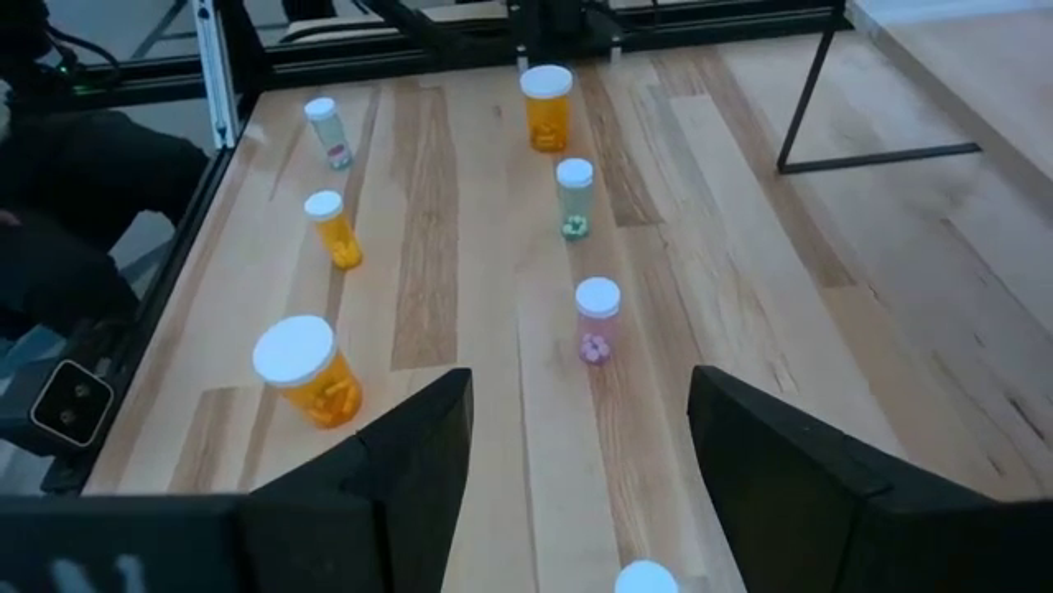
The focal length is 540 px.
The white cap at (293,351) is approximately 4.6 cm in width.
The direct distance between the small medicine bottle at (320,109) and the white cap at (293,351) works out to 27.0 cm.
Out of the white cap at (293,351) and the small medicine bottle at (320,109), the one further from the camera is the small medicine bottle.
